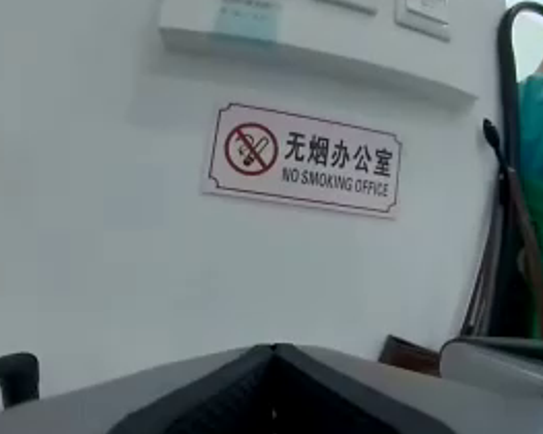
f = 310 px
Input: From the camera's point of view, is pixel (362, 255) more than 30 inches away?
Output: No
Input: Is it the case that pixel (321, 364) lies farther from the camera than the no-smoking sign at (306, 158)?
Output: No
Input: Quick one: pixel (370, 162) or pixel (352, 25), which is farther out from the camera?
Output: Pixel (370, 162)
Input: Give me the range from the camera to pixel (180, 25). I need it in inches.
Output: About 12.1 inches
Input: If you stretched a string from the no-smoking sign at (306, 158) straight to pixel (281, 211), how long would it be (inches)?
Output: About 2.9 inches
